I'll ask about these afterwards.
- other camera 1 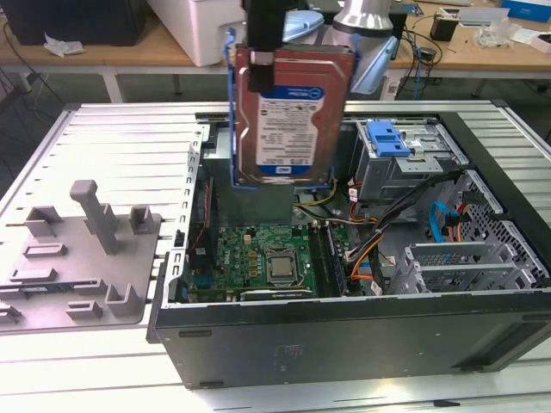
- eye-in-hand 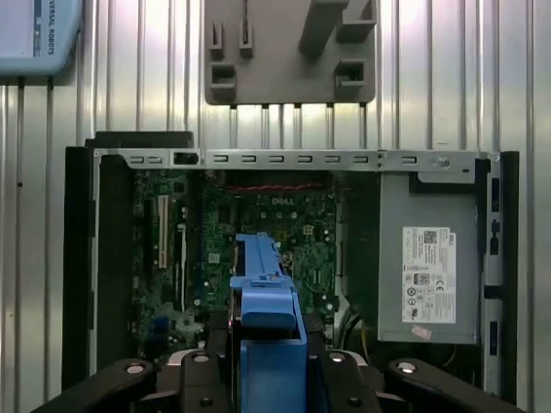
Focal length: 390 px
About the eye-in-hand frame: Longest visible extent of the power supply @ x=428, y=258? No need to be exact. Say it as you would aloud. Twelve centimetres
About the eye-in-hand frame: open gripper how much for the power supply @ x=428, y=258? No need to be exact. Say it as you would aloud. Eight centimetres
